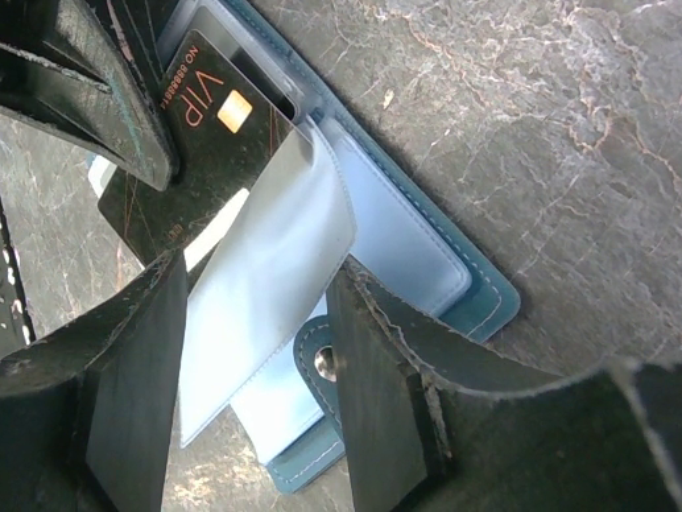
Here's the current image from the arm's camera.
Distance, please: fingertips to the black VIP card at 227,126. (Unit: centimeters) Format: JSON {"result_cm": 4.7}
